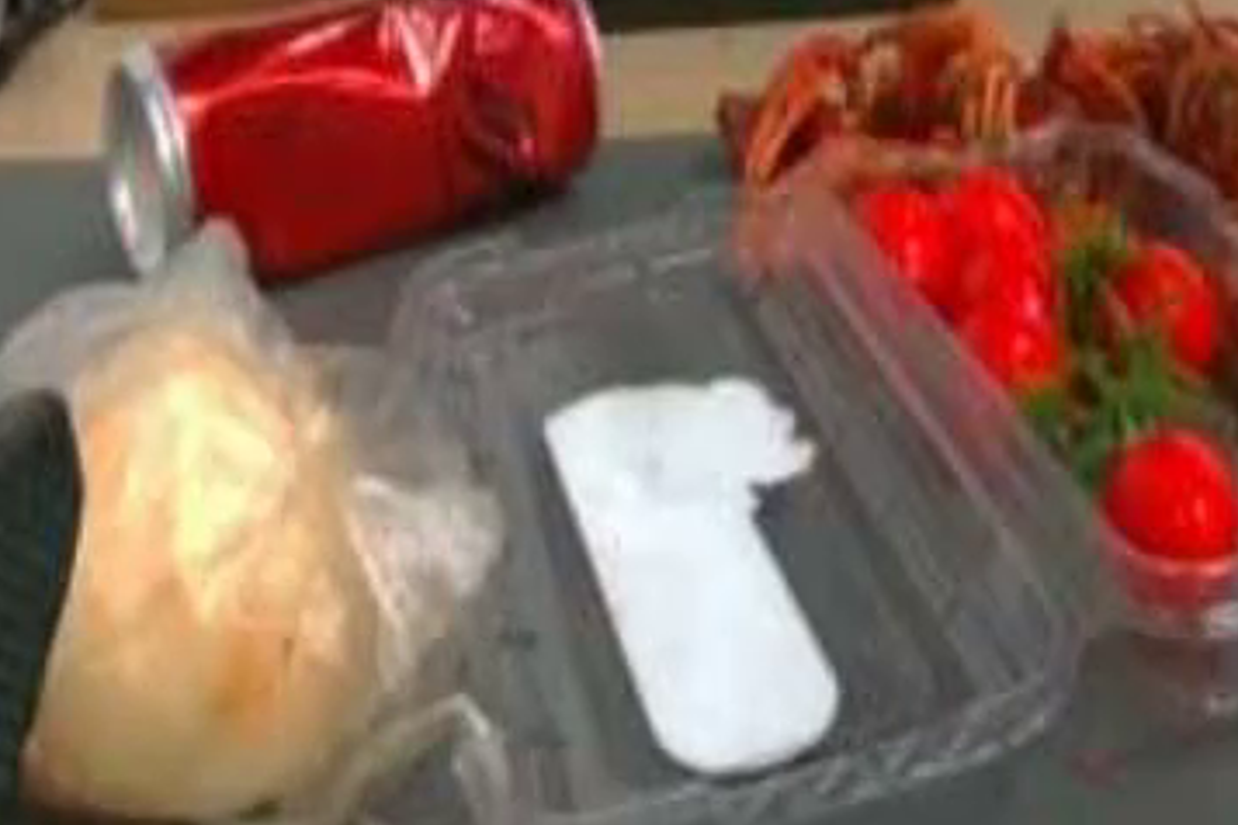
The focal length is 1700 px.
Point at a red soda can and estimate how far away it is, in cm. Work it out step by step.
Location: (345, 129)
Edges: (111, 184), (599, 77)
Span in the image = √((599 - 111)² + (184 - 77)²) = 500 px
Physical span ≈ 14.8 cm
Depth = focal length × physical span / span in the image = 1700 × 14.8 / 500 = 50.3 cm
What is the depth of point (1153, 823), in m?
0.278
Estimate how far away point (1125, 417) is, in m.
0.355
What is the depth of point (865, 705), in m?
0.304
